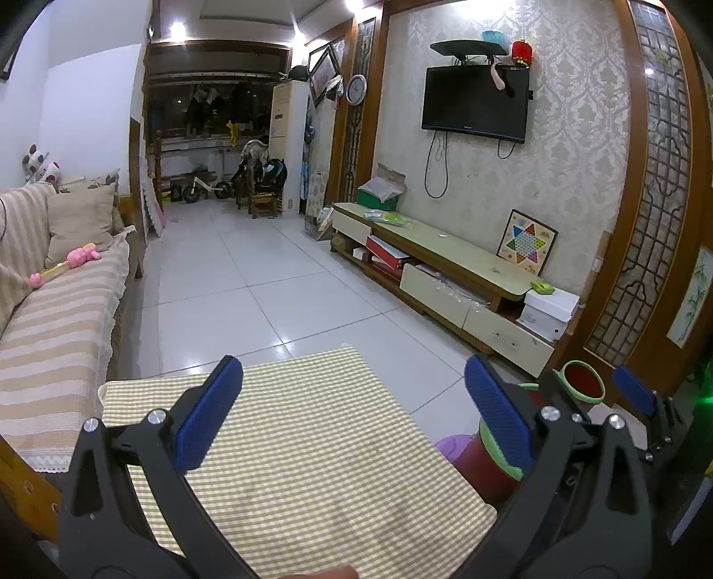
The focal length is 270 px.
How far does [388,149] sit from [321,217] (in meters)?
0.891

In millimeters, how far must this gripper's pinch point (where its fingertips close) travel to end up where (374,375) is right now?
417

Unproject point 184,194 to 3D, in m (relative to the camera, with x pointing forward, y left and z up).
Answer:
(3.461, 2.594, 1.297)

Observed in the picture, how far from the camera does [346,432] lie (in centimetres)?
38.9

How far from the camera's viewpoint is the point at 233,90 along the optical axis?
10.233 ft

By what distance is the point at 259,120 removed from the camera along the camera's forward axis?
347.5 centimetres

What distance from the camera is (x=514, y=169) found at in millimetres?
1280

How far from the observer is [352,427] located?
398 mm

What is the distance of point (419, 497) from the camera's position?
29.0cm

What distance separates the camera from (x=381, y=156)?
2.135 m

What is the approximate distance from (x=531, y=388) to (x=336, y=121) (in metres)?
2.735

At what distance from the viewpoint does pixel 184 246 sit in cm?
207.0

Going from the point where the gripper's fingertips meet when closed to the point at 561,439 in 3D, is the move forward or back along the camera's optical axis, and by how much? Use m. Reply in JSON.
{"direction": "back", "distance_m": 0.078}

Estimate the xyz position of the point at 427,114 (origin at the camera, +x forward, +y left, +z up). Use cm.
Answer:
(158.4, -49.2, 112.7)

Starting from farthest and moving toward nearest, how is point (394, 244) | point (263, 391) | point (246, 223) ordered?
point (246, 223)
point (394, 244)
point (263, 391)

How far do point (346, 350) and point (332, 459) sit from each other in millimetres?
261

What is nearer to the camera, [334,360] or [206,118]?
[334,360]

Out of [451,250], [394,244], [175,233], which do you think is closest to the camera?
[451,250]

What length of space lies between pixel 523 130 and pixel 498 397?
159.2 centimetres

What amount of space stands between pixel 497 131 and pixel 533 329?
1.085 meters

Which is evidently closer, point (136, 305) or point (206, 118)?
point (136, 305)

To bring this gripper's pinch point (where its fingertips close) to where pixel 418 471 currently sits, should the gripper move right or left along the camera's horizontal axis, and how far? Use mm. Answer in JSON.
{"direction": "right", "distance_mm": 95}

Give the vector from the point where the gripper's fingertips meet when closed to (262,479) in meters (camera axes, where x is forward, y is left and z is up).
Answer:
(0.160, 0.128, -0.243)

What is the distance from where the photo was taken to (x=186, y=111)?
2996mm

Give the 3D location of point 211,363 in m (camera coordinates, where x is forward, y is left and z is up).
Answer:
(1.027, 0.617, -0.358)

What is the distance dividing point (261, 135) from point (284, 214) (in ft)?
5.348

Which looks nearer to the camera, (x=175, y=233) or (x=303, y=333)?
(x=303, y=333)
